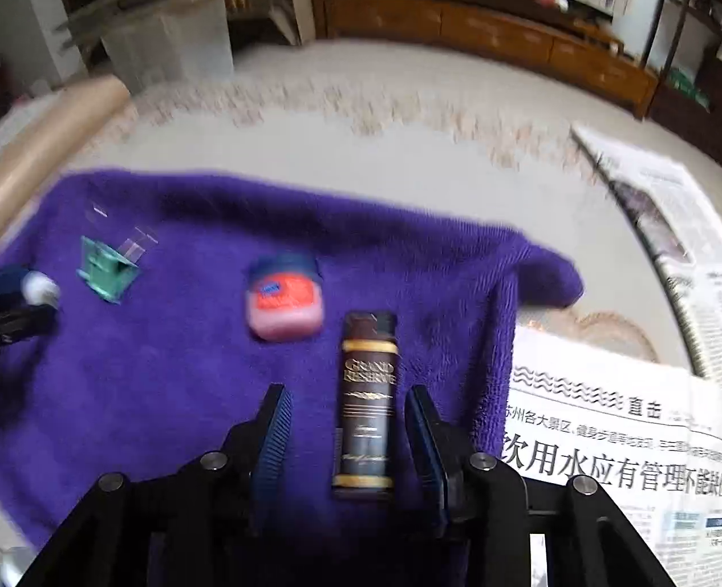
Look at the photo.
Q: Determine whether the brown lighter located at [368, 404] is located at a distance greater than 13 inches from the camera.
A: no
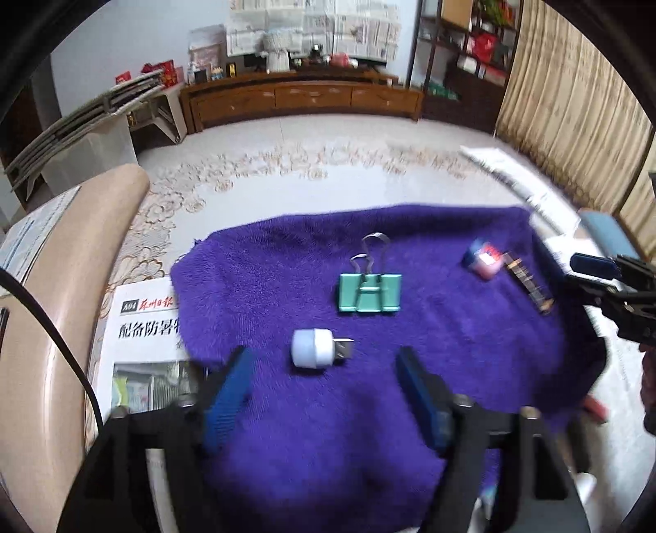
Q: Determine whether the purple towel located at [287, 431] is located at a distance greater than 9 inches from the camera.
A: no
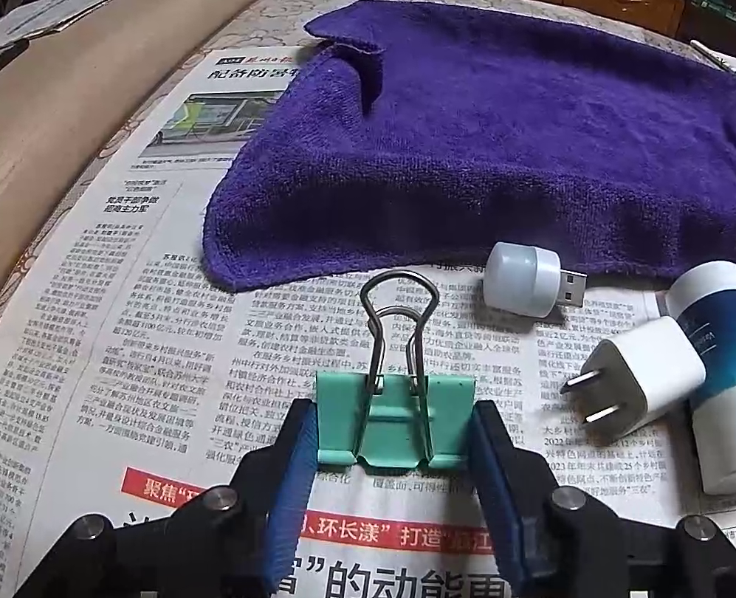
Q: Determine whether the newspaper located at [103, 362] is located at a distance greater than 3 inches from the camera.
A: yes
